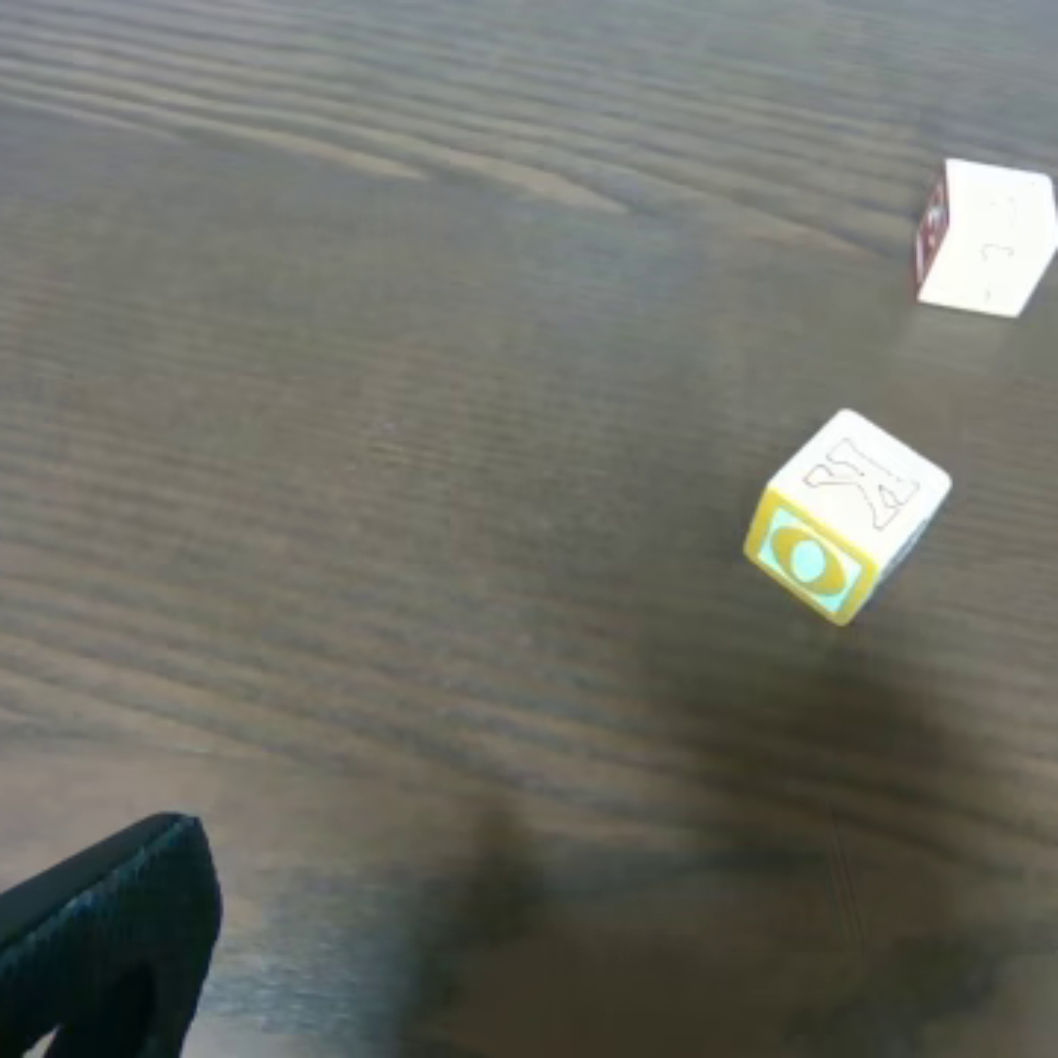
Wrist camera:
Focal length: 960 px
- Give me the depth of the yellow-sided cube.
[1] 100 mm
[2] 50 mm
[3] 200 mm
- [3] 200 mm
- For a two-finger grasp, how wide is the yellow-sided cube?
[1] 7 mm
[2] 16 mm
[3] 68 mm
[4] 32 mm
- [4] 32 mm
